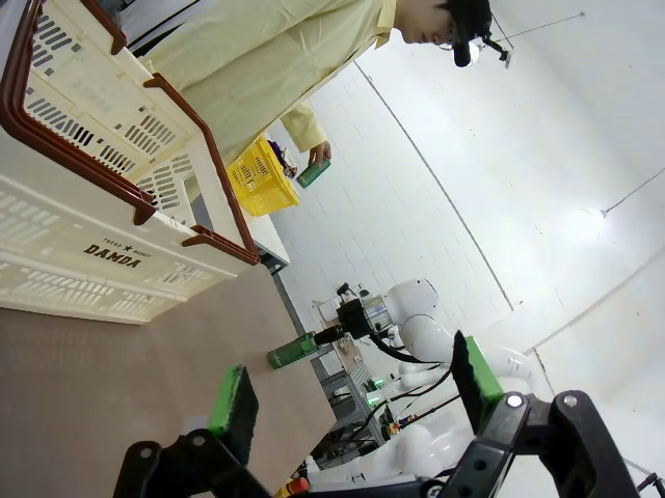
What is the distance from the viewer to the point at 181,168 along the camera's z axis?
0.53 meters

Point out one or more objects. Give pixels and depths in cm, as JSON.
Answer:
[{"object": "basket", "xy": [95, 250], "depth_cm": 27.6}]

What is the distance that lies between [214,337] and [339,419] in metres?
2.29

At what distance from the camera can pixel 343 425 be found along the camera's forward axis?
261.9 cm

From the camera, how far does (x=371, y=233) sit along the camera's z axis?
15.467 ft

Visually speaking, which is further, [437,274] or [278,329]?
[437,274]

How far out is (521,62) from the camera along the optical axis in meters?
4.22

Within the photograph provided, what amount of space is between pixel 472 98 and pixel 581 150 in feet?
5.26

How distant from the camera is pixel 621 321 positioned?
374.3cm

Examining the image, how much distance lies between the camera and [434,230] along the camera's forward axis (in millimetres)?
4510

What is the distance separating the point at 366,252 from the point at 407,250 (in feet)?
1.71

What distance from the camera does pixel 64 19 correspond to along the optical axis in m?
0.27

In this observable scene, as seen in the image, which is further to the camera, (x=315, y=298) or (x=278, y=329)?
(x=315, y=298)

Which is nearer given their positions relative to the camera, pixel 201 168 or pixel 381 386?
pixel 201 168

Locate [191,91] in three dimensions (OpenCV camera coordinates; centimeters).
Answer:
(-32.2, -37.0, 75.6)

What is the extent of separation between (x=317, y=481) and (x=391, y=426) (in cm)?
197.5

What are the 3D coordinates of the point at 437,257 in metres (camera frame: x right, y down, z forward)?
(1.268, 0.033, 4.483)

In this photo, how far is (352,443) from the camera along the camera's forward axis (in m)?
2.65
